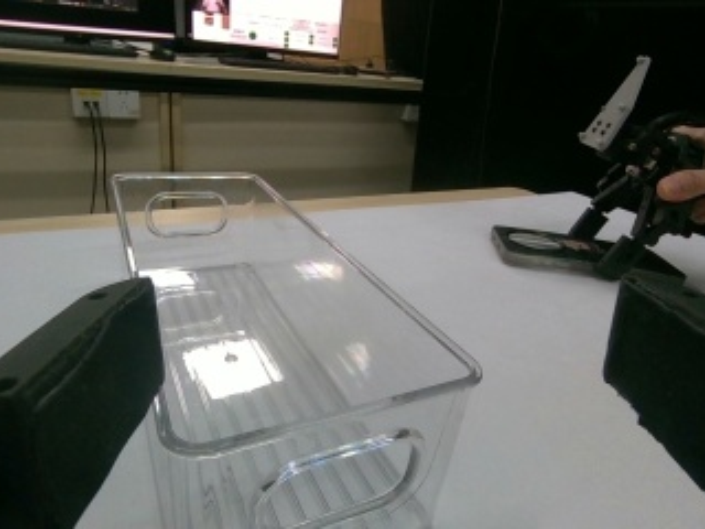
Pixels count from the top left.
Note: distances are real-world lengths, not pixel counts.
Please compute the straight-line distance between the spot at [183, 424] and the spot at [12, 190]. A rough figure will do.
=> roughly 54 in
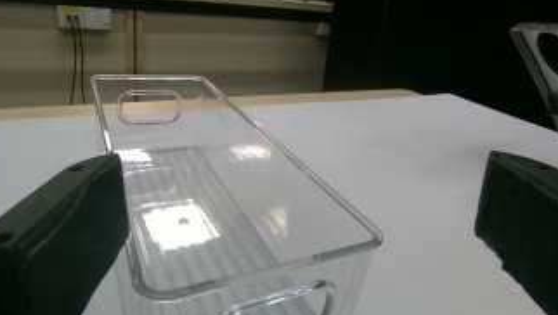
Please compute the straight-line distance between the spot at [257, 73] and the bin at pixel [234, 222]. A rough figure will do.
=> roughly 64 in
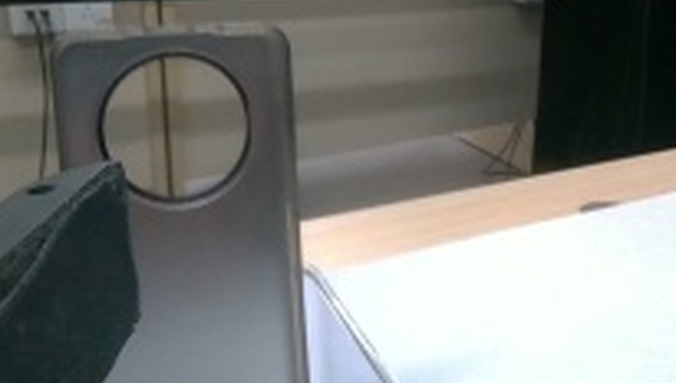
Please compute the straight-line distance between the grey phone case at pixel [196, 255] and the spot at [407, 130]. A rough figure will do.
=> roughly 62 in
